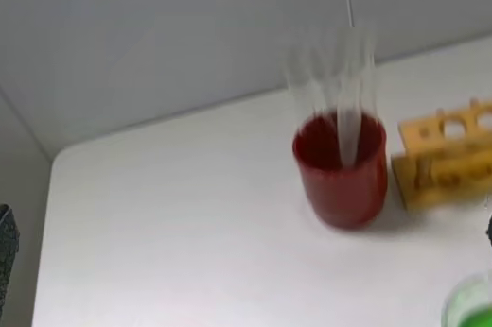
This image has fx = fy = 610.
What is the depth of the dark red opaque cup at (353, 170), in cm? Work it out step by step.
Actual span ≈ 7.6 cm
Opposite edges: (300, 172), (386, 169)
Apparent span = √((386 - 300)² + (172 - 169)²) = 86 px
Depth = focal length · actual span / apparent span = 610 · 7.6 / 86 = 53.9 cm
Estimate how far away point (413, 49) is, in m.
0.691
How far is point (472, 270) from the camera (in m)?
0.531
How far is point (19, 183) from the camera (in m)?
0.839
